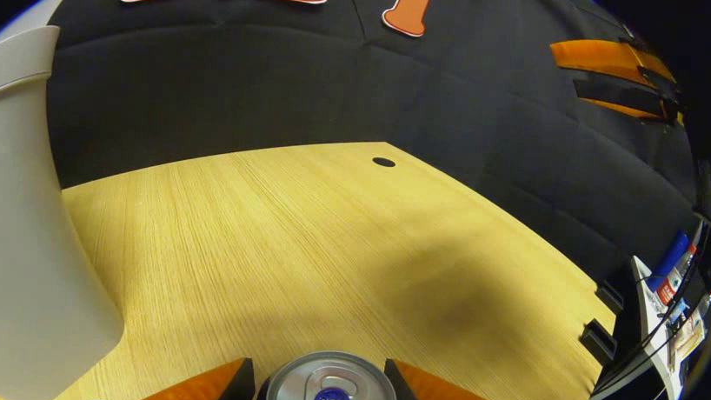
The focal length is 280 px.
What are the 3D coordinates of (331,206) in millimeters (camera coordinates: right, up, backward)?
(-39, -12, -453)

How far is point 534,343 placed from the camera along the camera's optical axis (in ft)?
0.882

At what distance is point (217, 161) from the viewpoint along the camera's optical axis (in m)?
0.528

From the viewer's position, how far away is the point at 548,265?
1.490ft

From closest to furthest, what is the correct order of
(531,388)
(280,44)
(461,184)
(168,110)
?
1. (531,388)
2. (168,110)
3. (280,44)
4. (461,184)

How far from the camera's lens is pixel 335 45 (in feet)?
1.728

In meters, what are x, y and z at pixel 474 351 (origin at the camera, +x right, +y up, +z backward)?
(0.140, -0.179, -0.246)

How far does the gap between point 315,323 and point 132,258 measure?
0.247 meters

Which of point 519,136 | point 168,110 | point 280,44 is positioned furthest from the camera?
point 519,136

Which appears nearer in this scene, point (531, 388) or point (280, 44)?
point (531, 388)

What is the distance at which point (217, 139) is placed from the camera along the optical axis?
52.8 centimetres

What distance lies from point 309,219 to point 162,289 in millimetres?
233

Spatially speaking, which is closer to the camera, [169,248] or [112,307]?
[112,307]

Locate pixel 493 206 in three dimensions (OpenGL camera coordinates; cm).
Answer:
(33.8, -0.3, -62.7)

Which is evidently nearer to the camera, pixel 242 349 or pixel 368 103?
pixel 242 349

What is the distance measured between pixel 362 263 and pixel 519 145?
87.4 centimetres

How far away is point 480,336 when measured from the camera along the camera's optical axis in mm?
267

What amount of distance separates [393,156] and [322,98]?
10.28 inches

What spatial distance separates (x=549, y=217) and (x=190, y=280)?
113.3cm

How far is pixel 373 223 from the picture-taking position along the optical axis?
1.414 ft

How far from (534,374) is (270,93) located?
69.3 cm

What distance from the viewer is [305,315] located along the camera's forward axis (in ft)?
0.824

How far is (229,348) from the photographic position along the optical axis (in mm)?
196
